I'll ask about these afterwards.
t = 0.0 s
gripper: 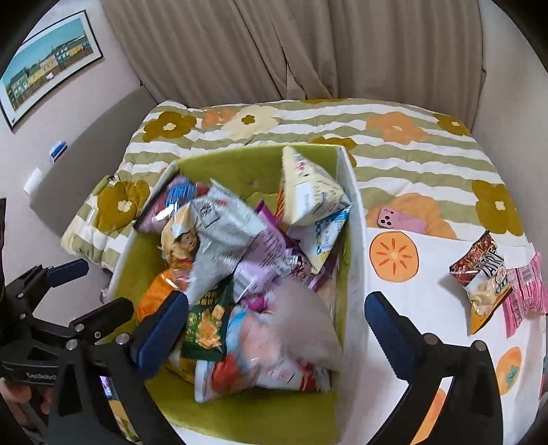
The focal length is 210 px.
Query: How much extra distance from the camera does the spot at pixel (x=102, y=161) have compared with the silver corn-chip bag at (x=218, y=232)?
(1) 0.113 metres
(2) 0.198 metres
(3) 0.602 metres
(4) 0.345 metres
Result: 3
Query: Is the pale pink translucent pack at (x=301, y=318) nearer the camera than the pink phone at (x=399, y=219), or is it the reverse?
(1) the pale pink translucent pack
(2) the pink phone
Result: 1
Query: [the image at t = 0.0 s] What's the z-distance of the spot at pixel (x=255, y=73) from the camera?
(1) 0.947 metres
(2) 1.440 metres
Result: 1
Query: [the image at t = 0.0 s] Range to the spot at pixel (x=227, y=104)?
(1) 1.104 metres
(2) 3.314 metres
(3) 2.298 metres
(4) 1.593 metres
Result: 1
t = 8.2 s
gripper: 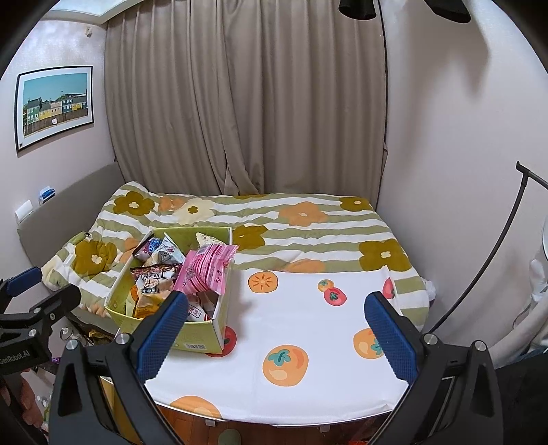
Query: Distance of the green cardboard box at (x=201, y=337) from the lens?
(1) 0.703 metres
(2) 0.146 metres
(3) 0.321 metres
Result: 3
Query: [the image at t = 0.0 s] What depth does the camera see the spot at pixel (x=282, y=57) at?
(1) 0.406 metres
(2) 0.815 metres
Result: 2
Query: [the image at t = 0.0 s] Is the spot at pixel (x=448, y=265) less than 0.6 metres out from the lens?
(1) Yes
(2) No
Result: 1
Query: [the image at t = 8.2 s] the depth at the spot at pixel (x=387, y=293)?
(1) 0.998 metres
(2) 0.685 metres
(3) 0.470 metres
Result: 3
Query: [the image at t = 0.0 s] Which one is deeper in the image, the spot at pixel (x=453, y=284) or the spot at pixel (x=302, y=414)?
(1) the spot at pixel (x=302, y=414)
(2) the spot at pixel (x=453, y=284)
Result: 2
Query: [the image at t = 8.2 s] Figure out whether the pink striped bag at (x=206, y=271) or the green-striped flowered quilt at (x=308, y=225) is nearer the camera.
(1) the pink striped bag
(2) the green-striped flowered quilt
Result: 1
